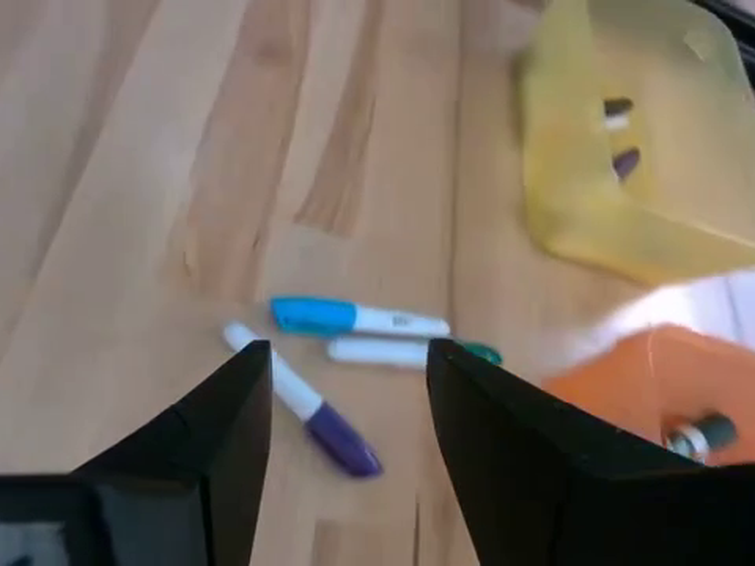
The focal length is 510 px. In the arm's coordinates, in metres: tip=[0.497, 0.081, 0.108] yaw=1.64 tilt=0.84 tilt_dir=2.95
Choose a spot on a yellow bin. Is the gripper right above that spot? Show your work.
Yellow bin: at (637, 150)
Going straight down, the gripper lands at: (259, 441)
Error right in the image ≈ 0.251 m
Error up in the image ≈ 0.199 m
Image right, in the arm's axes = (cos(yaw), sin(yaw)) = (cos(1.64), sin(1.64)) = (-0.069, 0.998)
Image up, in the arm's axes = (-sin(yaw), cos(yaw)) = (-0.998, -0.069)
Move = error right × image right + error up × image up = 0.251 × (-0.069, 0.998) + 0.199 × (-0.998, -0.069) = (-0.216, 0.237) m
Target = tip + move = (0.497, 0.081) + (-0.216, 0.237) = (0.281, 0.318) m
Length of the move = √((-0.216)² + 0.237²) = 0.321 m
Lined up (within 0.02 m)? 0.321 ≥ 0.02, so no
